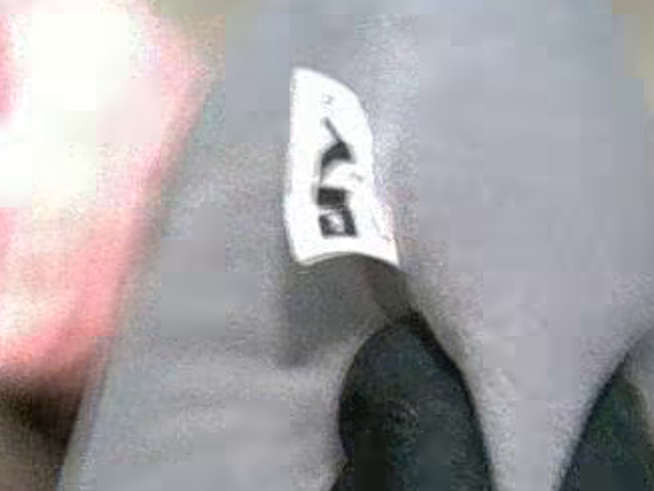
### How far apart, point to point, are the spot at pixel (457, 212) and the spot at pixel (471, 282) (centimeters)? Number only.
1.2

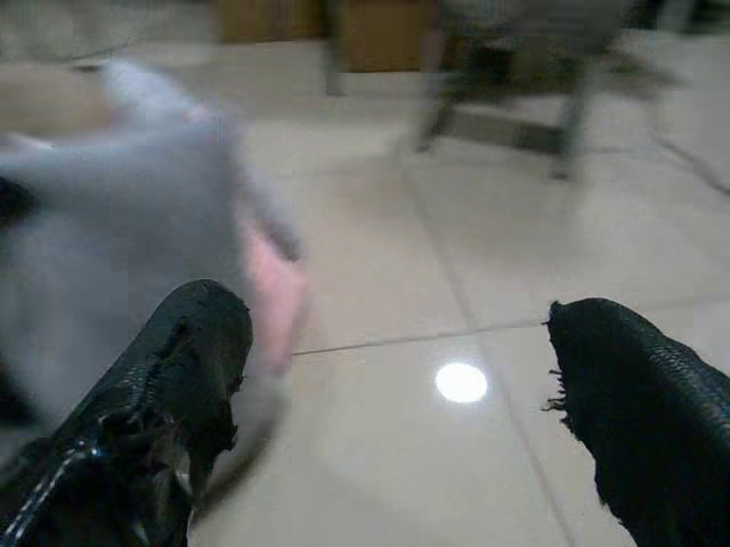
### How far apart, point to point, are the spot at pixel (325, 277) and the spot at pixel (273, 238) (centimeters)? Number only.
12.1

